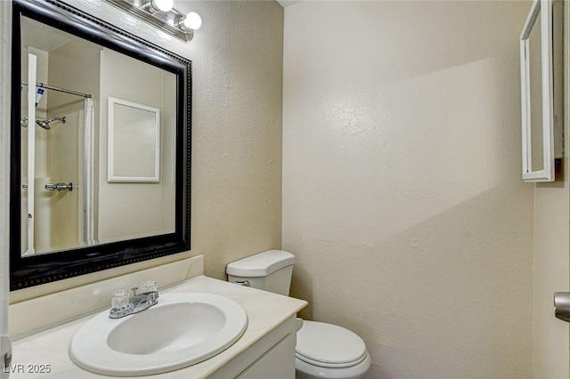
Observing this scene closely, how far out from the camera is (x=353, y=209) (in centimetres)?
169

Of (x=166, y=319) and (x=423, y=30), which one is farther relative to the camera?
(x=423, y=30)

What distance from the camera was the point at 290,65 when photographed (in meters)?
1.90

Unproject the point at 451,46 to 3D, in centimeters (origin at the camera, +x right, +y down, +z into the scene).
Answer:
(84, -72, 144)

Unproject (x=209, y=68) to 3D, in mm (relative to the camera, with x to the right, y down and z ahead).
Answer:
(-360, -582, 1375)

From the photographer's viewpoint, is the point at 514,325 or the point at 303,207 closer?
the point at 514,325

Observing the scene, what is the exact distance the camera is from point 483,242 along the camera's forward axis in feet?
4.56

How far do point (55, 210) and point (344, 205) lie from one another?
135cm

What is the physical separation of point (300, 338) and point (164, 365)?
949 millimetres

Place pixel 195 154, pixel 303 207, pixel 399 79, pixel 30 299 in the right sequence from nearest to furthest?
pixel 30 299 < pixel 195 154 < pixel 399 79 < pixel 303 207

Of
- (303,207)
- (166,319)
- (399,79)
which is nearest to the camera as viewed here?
(166,319)

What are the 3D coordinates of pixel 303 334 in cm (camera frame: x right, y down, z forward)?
(10, 76, 150)

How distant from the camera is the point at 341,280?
1.73 metres

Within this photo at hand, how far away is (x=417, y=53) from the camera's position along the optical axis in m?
1.52

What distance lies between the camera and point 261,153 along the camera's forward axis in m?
1.73

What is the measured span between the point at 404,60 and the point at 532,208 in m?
0.95

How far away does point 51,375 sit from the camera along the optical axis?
64cm

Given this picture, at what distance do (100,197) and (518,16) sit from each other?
6.32 feet

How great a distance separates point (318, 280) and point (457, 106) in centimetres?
124

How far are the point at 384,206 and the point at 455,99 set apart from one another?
65 cm

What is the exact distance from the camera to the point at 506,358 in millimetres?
1346

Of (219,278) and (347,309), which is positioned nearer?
(219,278)

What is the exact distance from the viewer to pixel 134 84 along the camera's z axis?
1.10m
